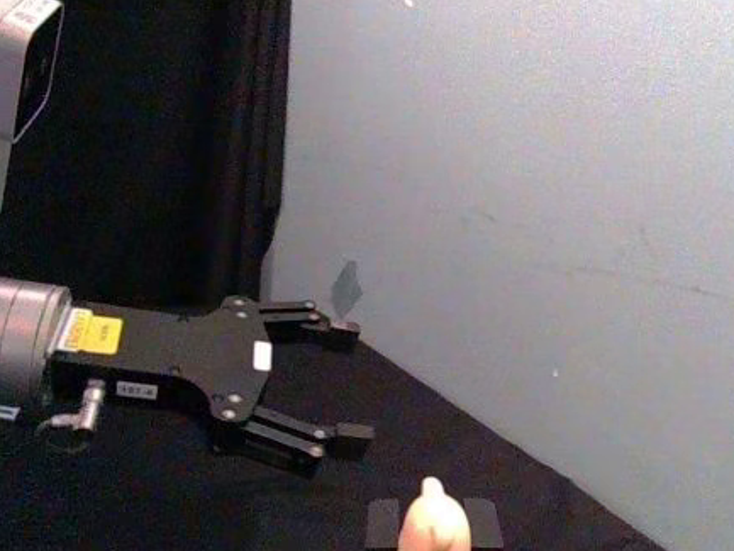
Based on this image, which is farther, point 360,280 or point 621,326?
point 360,280

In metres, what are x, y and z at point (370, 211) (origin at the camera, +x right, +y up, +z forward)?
(0.005, 0.073, 0.767)

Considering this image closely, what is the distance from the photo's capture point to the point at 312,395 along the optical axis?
618 millimetres

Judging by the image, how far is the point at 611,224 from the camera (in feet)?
1.611

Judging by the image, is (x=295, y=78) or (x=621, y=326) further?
(x=295, y=78)

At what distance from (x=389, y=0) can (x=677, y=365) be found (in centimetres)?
48.9

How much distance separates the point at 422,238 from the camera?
68.5 centimetres

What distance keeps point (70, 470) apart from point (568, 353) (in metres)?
0.376

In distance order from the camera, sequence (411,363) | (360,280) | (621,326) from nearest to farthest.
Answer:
(621,326), (411,363), (360,280)

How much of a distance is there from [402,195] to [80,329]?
1.469 ft

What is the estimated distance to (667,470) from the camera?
0.452 m

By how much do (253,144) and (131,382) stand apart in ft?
2.171

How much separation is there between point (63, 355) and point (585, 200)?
0.381 meters

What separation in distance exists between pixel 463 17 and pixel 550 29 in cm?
11.2

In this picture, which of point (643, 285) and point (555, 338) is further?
point (555, 338)

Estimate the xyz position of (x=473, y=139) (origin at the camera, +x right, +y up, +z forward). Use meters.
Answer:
(0.099, 0.124, 0.617)

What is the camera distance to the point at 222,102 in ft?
3.034

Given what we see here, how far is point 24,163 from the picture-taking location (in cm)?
84.8

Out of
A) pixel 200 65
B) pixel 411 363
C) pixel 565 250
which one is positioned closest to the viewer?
pixel 565 250

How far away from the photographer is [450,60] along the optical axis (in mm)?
643

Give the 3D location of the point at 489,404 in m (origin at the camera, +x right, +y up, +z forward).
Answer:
(0.112, -0.119, 0.605)

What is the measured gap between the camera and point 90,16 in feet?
2.774

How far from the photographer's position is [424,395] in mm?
646
